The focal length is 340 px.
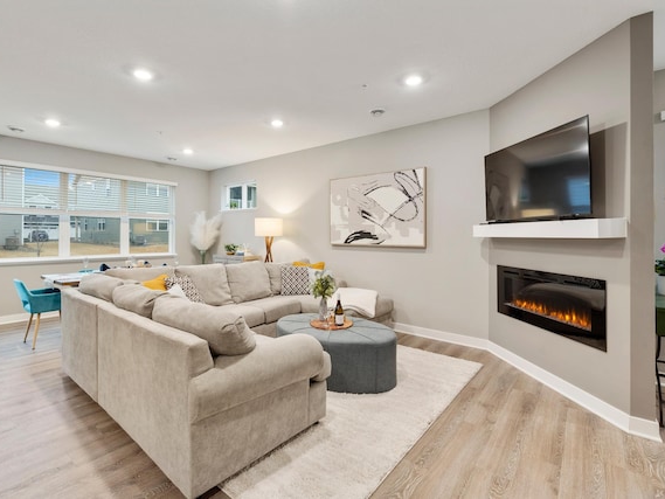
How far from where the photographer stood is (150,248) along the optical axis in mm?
6246

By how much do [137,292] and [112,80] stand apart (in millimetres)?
2098

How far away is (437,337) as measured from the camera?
4.15 m

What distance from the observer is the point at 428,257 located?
13.7 feet

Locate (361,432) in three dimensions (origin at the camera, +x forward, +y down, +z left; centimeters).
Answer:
(215, 117, -18)

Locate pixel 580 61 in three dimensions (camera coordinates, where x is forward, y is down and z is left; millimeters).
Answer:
(2673, -1455, -1911)

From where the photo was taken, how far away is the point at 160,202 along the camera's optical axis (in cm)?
633

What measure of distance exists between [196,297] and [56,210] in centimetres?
326

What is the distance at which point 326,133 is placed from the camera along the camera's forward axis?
4598 millimetres

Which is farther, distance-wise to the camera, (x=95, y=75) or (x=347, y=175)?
(x=347, y=175)

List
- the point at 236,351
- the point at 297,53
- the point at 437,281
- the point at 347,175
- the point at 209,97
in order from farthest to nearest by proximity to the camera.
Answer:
the point at 347,175 > the point at 437,281 > the point at 209,97 > the point at 297,53 > the point at 236,351

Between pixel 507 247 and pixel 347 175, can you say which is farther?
pixel 347 175

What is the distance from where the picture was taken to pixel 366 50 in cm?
259

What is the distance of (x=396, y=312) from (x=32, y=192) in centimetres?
559

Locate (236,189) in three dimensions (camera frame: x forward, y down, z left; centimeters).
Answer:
(672, -120, 195)

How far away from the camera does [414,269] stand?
430 centimetres

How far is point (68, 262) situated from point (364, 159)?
4.86m

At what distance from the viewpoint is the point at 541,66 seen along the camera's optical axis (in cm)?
288

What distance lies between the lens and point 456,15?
2.20 meters

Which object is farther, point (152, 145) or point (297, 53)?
point (152, 145)

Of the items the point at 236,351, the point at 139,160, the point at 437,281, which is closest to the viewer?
the point at 236,351

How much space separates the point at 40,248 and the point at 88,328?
373cm

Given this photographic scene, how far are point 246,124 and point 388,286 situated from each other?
278 centimetres
